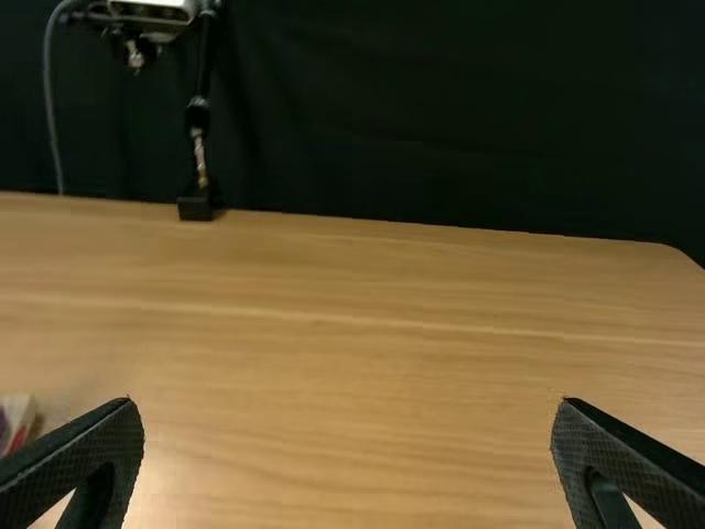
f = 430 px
Q1. Does the surface at [356, 104] or the surface at [148, 422] sit farther from the camera? Answer in JSON.
A1. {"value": "surface at [356, 104]"}

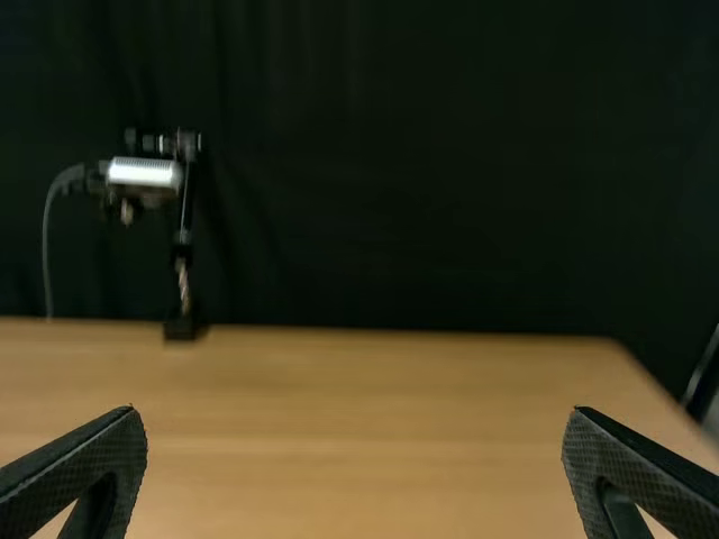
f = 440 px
Q2. Does the surface at [247, 288] or the surface at [324, 462] sit farther from the camera? Answer in JSON.
A2. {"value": "surface at [247, 288]"}

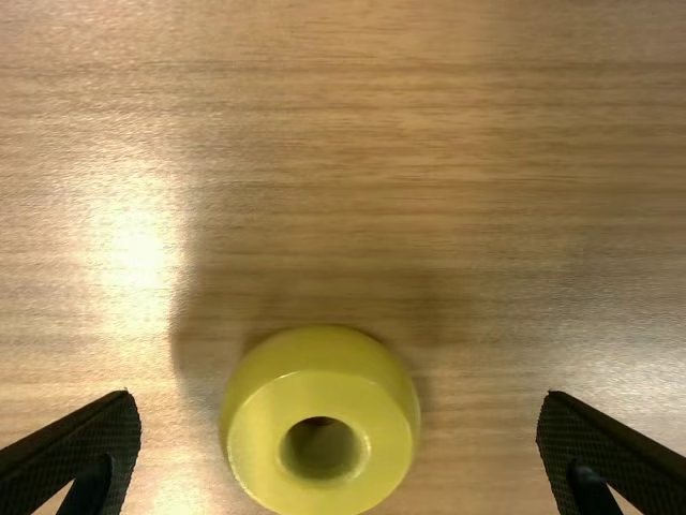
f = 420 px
Q3. Does the surface at [163, 479] or the surface at [360, 42] sit farther from the camera? Answer in JSON.
A3. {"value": "surface at [163, 479]"}

